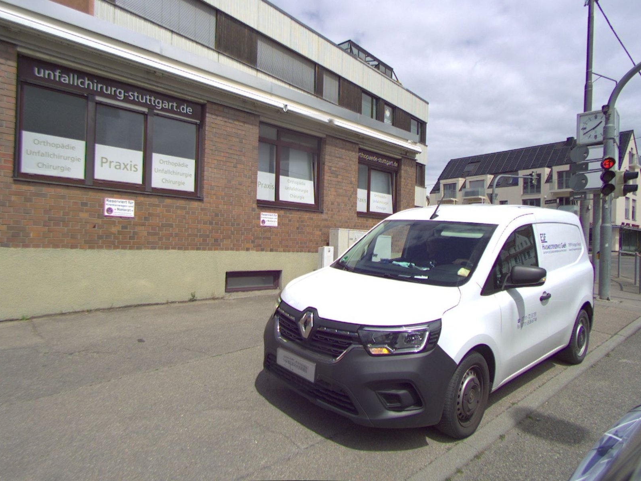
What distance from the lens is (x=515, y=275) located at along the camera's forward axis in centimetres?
342

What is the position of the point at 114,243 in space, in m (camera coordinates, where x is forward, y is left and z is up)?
(6.43, 3.43, -0.05)

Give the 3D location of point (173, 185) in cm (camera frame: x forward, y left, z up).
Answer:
(729, 275, 99)

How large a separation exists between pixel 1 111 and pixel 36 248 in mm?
1914

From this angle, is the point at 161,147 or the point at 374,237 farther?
the point at 161,147

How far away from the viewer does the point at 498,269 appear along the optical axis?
145 inches

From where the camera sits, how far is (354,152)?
10.6 m

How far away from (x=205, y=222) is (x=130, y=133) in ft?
6.58

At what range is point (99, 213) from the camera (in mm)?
6261

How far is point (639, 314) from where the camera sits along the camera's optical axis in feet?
25.1

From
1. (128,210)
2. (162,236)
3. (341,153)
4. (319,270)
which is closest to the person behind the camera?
(319,270)

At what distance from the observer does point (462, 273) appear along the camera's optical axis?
10.7 feet

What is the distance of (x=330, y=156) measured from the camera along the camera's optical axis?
9.96m

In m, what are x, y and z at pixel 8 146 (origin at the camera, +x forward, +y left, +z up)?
(5.41, 4.44, 1.29)

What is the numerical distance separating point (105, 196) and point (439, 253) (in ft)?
17.2

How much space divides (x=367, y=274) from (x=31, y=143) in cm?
551

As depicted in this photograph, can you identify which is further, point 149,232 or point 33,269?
point 149,232

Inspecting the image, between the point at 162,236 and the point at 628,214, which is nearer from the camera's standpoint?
the point at 162,236

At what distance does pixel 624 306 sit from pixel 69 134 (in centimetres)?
1079

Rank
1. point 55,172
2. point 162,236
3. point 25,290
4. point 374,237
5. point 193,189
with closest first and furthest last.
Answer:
point 374,237
point 25,290
point 55,172
point 162,236
point 193,189

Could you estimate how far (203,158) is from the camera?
25.0 feet

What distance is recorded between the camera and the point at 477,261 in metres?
3.41

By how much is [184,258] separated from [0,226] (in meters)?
2.80
